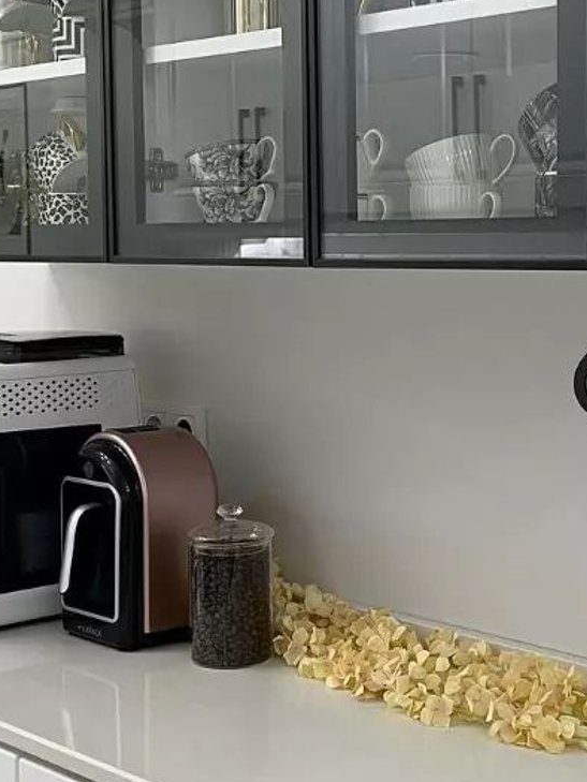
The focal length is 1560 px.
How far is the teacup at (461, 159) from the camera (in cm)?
158.8
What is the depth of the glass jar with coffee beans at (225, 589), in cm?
213.7
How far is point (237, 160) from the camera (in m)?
1.879
